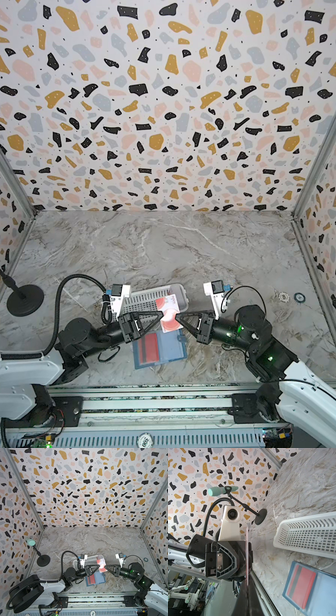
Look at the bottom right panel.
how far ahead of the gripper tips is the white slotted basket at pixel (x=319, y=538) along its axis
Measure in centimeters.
16.5 cm
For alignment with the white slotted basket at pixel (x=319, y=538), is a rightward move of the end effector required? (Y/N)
Y
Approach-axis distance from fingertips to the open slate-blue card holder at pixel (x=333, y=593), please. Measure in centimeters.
5.5 cm
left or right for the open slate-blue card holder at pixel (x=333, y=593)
right
